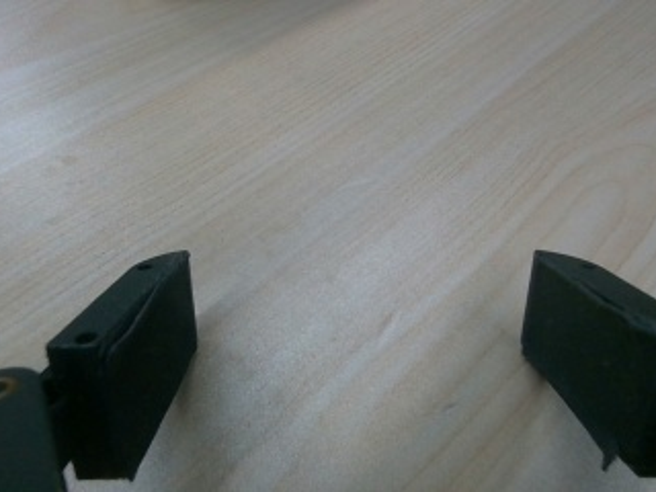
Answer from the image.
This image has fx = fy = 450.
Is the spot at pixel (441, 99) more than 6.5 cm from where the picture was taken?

Yes

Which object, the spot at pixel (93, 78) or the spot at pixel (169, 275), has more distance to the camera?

spot at pixel (93, 78)

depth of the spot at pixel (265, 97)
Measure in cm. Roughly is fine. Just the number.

15

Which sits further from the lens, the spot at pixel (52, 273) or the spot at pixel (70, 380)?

spot at pixel (52, 273)

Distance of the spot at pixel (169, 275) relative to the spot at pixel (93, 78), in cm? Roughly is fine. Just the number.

11

